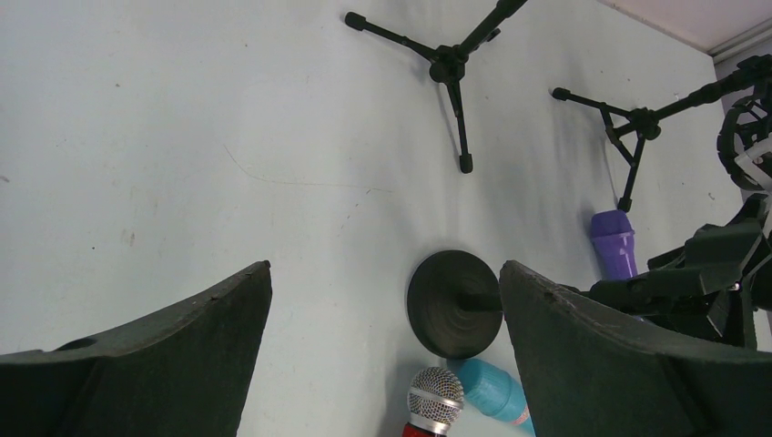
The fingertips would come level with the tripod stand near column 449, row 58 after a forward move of 0.326 m.
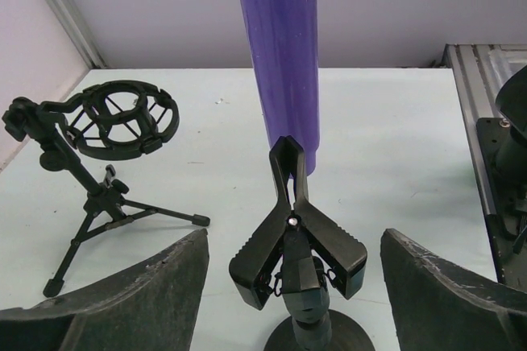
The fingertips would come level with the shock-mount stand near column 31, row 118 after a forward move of 0.162 m.
